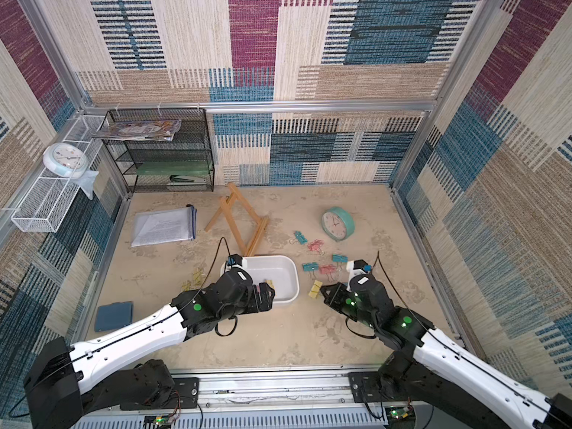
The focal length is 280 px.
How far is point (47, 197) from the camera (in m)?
0.73
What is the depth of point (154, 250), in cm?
103.4
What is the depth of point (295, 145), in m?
1.11
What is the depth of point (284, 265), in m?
0.93
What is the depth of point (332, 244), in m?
1.04
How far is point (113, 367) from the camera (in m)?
0.45
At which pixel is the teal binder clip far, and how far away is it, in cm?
(301, 238), 104.4 cm
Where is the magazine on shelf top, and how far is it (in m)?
(157, 130), 0.879 m
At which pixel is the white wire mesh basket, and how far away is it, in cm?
(69, 160), 76.8 cm
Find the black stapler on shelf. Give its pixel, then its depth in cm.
(175, 180), 112.7 cm
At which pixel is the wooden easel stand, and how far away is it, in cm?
(225, 202), 87.4 cm
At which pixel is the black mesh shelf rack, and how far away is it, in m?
(146, 165), 1.116 m
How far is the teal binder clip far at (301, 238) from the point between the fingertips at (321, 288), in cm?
26.6
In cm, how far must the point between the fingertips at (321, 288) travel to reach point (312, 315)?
12.6
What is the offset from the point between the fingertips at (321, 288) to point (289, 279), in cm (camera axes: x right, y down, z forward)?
-7.3, 0.4, 13.5
